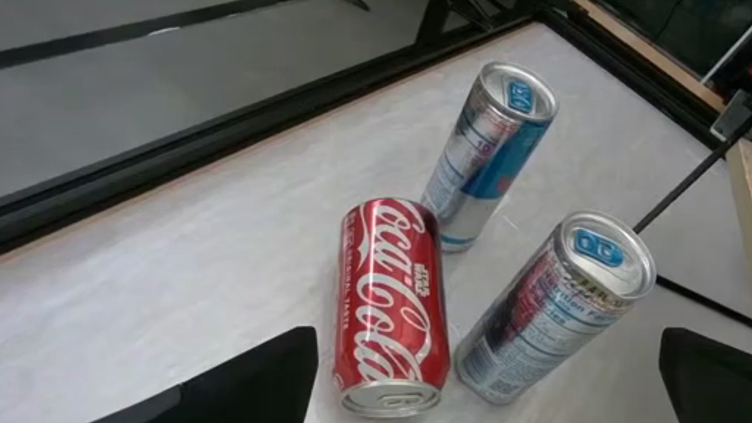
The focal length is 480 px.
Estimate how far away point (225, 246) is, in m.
0.308
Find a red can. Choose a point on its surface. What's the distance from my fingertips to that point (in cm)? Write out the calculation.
Where the fingertips would meet: pixel (485, 346), depth ≈ 11.0 cm
Red can: pixel (391, 306), depth ≈ 24.8 cm
Forward = object depth − fingertip depth = 24.8 − 11.0 = 13.8 cm
Right of the fingertips ≈ -3.6 cm
Down from the fingertips ≈ 0.3 cm
Straight-line distance = √(forward² + right² + down²) = √(13.8² + (-3.6)² + 0.3²) = 14.3 cm
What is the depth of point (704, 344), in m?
0.093
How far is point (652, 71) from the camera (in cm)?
65.9
